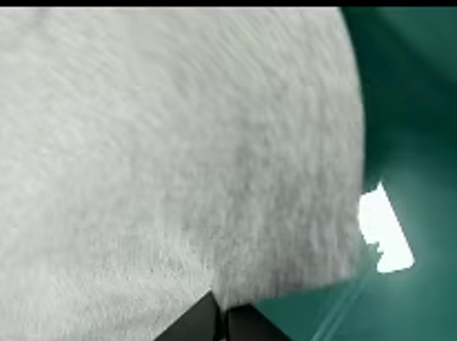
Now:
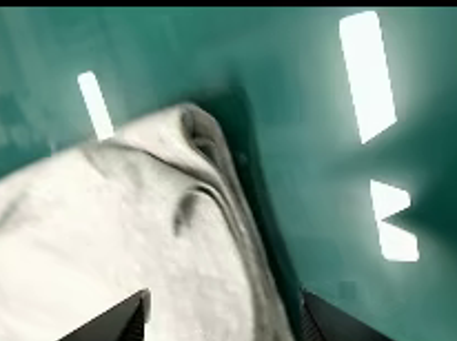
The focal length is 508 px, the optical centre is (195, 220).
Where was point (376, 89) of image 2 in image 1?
out of view
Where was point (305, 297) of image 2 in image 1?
on the gripper
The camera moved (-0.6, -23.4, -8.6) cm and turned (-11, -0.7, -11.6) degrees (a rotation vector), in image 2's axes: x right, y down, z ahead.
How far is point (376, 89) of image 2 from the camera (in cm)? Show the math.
In image 1: out of view, so can't triangulate
Estimated depth ≈ 16.9 cm
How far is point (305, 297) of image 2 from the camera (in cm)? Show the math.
In image 1: it moves with the camera, so can't triangulate
Estimated depth ≈ 15.7 cm
